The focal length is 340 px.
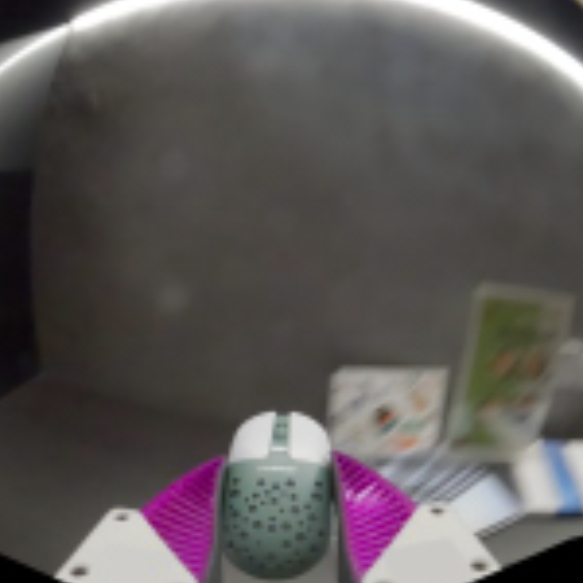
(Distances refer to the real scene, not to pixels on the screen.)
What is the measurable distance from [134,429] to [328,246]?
47.4 centimetres

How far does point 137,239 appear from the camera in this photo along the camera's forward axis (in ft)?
1.932

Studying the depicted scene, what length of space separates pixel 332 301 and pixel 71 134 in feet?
2.162

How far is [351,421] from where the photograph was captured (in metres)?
0.534

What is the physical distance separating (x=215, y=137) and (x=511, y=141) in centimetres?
54.5

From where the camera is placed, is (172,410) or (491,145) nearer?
(491,145)

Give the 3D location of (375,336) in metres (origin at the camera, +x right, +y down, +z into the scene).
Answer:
(0.144, 0.074, 0.570)

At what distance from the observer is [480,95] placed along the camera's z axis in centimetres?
47.9

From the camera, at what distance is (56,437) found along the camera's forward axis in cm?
45.7

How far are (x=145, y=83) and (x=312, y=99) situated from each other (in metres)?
0.334

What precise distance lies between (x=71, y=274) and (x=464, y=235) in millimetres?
768

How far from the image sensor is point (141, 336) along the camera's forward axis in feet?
2.020

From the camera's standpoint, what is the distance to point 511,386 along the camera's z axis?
48.0 cm

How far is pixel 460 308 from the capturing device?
54.7 centimetres

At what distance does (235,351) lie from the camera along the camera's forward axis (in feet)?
1.967

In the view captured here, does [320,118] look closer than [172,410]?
Yes

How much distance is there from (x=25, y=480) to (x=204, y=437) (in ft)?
1.094

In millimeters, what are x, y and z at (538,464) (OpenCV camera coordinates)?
(477, 303, 443)

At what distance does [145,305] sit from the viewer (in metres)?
0.606

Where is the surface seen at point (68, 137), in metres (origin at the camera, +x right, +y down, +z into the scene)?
(-0.480, -0.360, 0.572)
